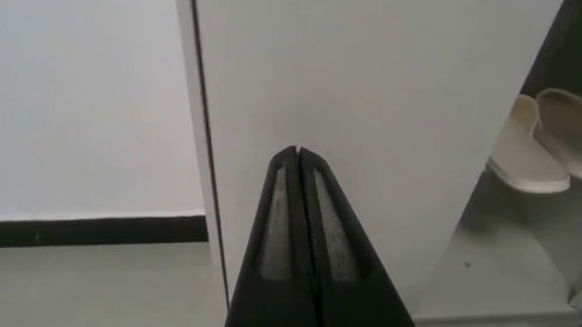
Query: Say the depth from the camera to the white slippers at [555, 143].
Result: 0.442 meters.
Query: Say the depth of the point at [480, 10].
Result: 0.253 meters.
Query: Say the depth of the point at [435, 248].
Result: 0.404 meters.
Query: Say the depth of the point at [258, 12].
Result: 0.232 meters.
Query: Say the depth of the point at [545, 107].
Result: 0.477 meters.
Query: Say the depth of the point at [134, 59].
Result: 0.520 meters.
